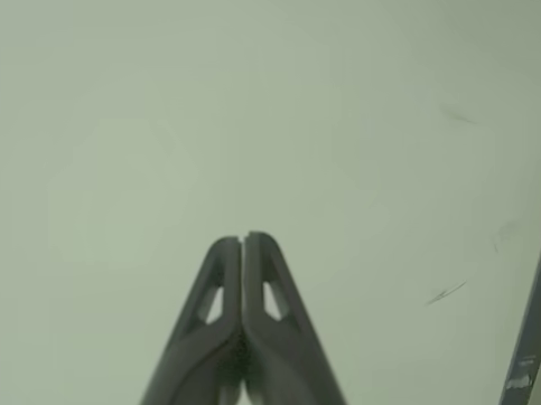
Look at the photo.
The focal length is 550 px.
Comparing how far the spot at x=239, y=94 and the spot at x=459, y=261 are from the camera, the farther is the spot at x=459, y=261.
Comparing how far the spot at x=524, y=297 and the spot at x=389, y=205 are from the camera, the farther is the spot at x=524, y=297.
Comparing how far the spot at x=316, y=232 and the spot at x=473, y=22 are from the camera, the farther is the spot at x=316, y=232.
